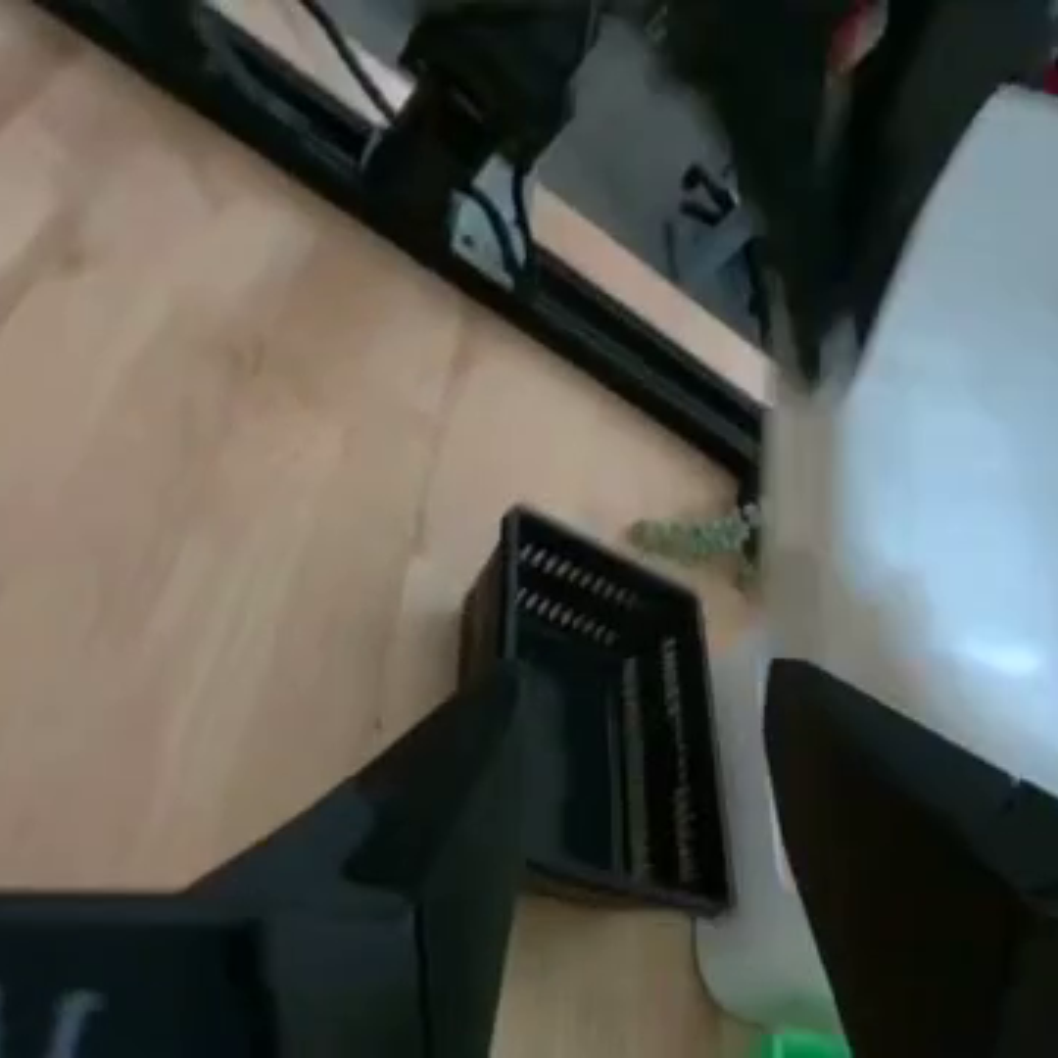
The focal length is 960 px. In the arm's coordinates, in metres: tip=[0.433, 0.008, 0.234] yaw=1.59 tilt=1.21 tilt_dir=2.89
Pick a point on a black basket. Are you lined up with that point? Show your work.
Black basket: at (609, 739)
Spot straight below the gripper: below the image
Gap right in the image ≈ 0.179 m
Gap up in the image ≈ 0.173 m
Image right, in the arm's axes = (cos(yaw), sin(yaw)) = (cos(1.59), sin(1.59)) = (-0.019, 1.000)
Image up, in the arm's axes = (-sin(yaw), cos(yaw)) = (-1.000, -0.019)
Move = gap right × image right + gap up × image up = 0.179 × (-0.019, 1.000) + 0.173 × (-1.000, -0.019) = (-0.176, 0.176) m
New position = tip + move = (0.433, 0.008) + (-0.176, 0.176) = (0.257, 0.184) m
Length of the move = √((-0.176)² + 0.176²) = 0.249 m
Lined up (within 0.02 m)? 0.249 ≥ 0.02, so no
